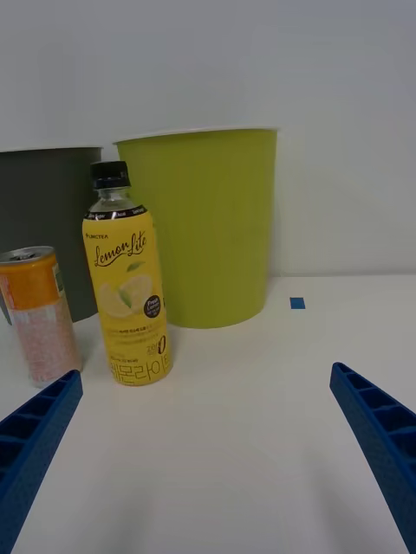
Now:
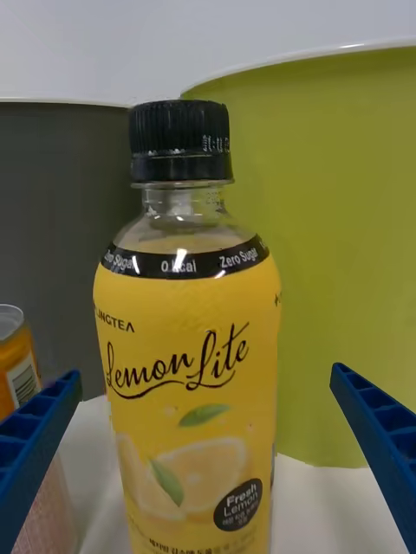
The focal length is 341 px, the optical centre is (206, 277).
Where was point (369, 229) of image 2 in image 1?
[200, 200]
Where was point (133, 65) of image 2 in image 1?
[78, 110]
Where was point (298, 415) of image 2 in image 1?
[189, 300]
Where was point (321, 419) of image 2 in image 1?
[200, 299]
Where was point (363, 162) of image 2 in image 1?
[190, 172]
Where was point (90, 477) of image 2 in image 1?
[82, 348]
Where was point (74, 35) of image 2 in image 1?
[35, 91]
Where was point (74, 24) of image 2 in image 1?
[35, 85]
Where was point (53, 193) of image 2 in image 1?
[46, 195]
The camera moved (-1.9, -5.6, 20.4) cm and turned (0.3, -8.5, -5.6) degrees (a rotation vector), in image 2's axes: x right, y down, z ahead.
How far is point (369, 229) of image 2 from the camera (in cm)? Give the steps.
In image 1: (200, 200)
Lens distortion: small
Corrected for the turn = (200, 200) rotated by (-0.3, 8.5, 5.6) degrees = (258, 203)
Disparity in x = 258 − 369 = -111 px
Pixels from centre = 258 − 206 = 52 px
Depth = (focal length × move right − pixels from centre × move ahead) ÷ disparity = (341 × (-1.9) − 52 × 20.4) ÷ (-111) = (-647.9 − 1060.8) ÷ (-111) = -1708.7 ÷ (-111) = 15.4 cm
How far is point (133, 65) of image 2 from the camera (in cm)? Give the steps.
In image 1: (78, 110)
Lens distortion: small
Corrected for the turn = (78, 110) rotated by (-0.3, 8.5, 5.6) degrees = (149, 110)
Disparity in y = 110 − 65 = 45 px
Pixels from centre = 110 − 277 = -167 px
Depth = (focal length × move down − pixels from centre × move ahead) ÷ disparity = (341 × (-5.6) − (-167) × 20.4) ÷ 45 = (-1909.6 − (-3406.8)) ÷ 45 = 1497.2 ÷ 45 = 33.3 cm
